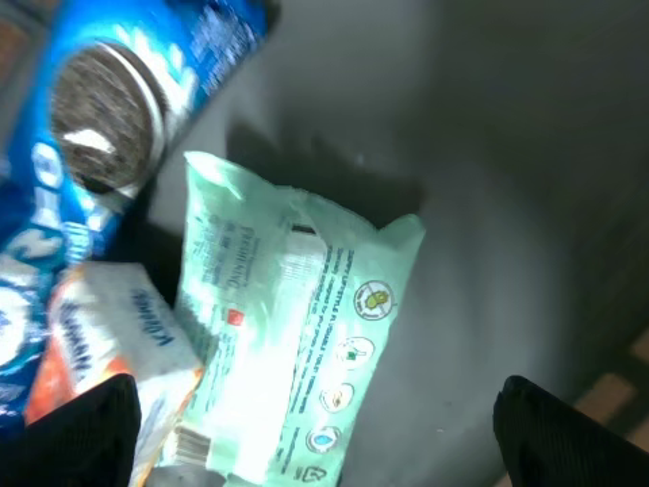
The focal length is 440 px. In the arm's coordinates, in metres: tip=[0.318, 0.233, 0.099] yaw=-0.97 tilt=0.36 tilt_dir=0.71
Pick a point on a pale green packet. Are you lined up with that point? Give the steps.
Pale green packet: at (283, 337)
Going straight down, the gripper lands at: (316, 338)
Gap right in the picture ≈ -0.010 m
Gap up in the picture ≈ 0.001 m
Picture right, in the arm's axes = (cos(yaw), sin(yaw)) = (cos(-0.97), sin(-0.97)) = (0.565, -0.825)
Picture up, in the arm's axes = (-sin(yaw), cos(yaw)) = (0.825, 0.565)
Move = gap right × picture right + gap up × picture up = -0.010 × (0.565, -0.825) + 0.001 × (0.825, 0.565) = (-0.005, 0.009) m
Goal = tip + move = (0.318, 0.233) + (-0.005, 0.009) = (0.313, 0.242) m
Distance to move = √((-0.005)² + 0.009²) = 0.010 m
Lined up (within 0.02 m)? 0.010 < 0.02, so yes
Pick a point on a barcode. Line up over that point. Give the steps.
Barcode: at (192, 447)
Going straight down, the gripper lands at: (316, 338)
Gap right in the picture ≈ -0.041 m
Gap up in the picture ≈ -0.041 m
Picture right, in the arm's axes = (cos(yaw), sin(yaw)) = (cos(-0.97), sin(-0.97)) = (0.565, -0.825)
Picture up, in the arm's axes = (-sin(yaw), cos(yaw)) = (0.825, 0.565)
Move = gap right × picture right + gap up × picture up = -0.041 × (0.565, -0.825) + (-0.041) × (0.825, 0.565) = (-0.057, 0.011) m
Goal = tip + move = (0.318, 0.233) + (-0.057, 0.011) = (0.261, 0.244) m
Distance to move = √((-0.057)² + 0.011²) = 0.058 m
Already lined up (within 0.02 m)? 0.058 ≥ 0.02, so no
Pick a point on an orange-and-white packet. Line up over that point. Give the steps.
Orange-and-white packet: at (100, 337)
Going straight down, the gripper lands at: (316, 338)
Gap right in the picture ≈ -0.060 m
Gap up in the picture ≈ 0.004 m
Picture right, in the arm's axes = (cos(yaw), sin(yaw)) = (cos(-0.97), sin(-0.97)) = (0.565, -0.825)
Picture up, in the arm's axes = (-sin(yaw), cos(yaw)) = (0.825, 0.565)
Move = gap right × picture right + gap up × picture up = -0.060 × (0.565, -0.825) + 0.004 × (0.825, 0.565) = (-0.031, 0.052) m
Goal = tip + move = (0.318, 0.233) + (-0.031, 0.052) = (0.287, 0.285) m
Distance to move = √((-0.031)² + 0.052²) = 0.061 m
Already lined up (within 0.02 m)? 0.061 ≥ 0.02, so no
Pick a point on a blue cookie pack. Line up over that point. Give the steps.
Blue cookie pack: at (56, 203)
Going straight down, the gripper lands at: (316, 338)
Gap right in the picture ≈ -0.090 m
Gap up in the picture ≈ 0.041 m
Picture right, in the arm's axes = (cos(yaw), sin(yaw)) = (cos(-0.97), sin(-0.97)) = (0.565, -0.825)
Picture up, in the arm's axes = (-sin(yaw), cos(yaw)) = (0.825, 0.565)
Move = gap right × picture right + gap up × picture up = -0.090 × (0.565, -0.825) + 0.041 × (0.825, 0.565) = (-0.017, 0.097) m
Goal = tip + move = (0.318, 0.233) + (-0.017, 0.097) = (0.301, 0.330) m
Distance to move = √((-0.017)² + 0.097²) = 0.098 m
Already lined up (within 0.02 m)? 0.098 ≥ 0.02, so no
